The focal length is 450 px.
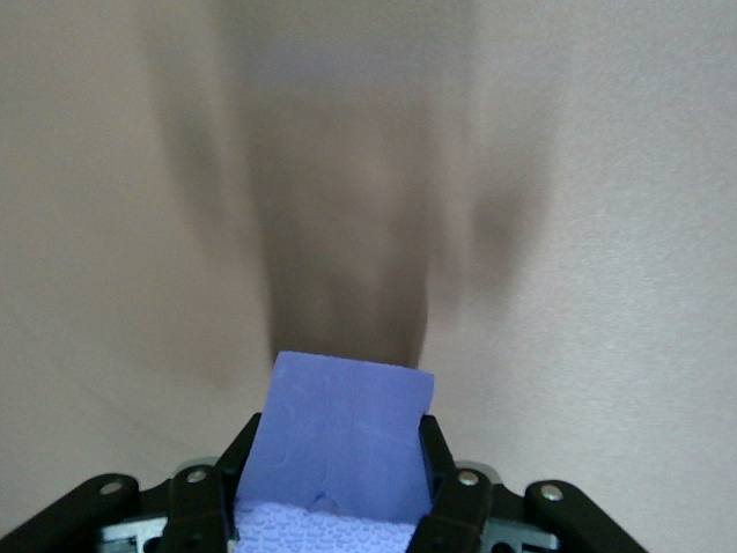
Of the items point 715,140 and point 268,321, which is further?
point 268,321

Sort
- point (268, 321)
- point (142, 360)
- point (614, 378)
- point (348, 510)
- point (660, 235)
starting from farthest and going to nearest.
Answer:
1. point (142, 360)
2. point (268, 321)
3. point (614, 378)
4. point (660, 235)
5. point (348, 510)

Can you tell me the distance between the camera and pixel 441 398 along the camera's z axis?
0.19 metres

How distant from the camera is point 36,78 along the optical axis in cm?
18.8

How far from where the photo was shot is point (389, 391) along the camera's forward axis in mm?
152

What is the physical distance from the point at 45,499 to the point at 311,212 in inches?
12.25

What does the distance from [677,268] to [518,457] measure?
9.9 centimetres

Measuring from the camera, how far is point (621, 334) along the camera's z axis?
0.521 feet

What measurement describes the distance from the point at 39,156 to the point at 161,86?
0.254 ft

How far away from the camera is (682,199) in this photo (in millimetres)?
138

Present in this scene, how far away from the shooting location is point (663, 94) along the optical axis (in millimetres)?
130

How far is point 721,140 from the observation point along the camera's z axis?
0.426 feet

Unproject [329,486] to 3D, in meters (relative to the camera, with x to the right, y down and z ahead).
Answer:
(-0.011, 0.057, 0.121)

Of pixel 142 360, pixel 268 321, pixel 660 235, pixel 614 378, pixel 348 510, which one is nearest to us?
pixel 348 510

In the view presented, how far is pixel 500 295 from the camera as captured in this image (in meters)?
0.17

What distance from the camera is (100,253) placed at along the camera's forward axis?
0.21m

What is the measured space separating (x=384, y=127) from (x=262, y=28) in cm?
5.5

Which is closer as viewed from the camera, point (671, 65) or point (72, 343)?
point (671, 65)

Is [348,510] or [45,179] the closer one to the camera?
[348,510]

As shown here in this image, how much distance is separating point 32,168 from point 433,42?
0.19 m

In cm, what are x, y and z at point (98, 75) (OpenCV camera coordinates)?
(-10.8, -8.0, 18.0)

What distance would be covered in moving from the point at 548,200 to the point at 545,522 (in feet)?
0.32

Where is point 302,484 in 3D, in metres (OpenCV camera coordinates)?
(-0.018, 0.056, 0.120)
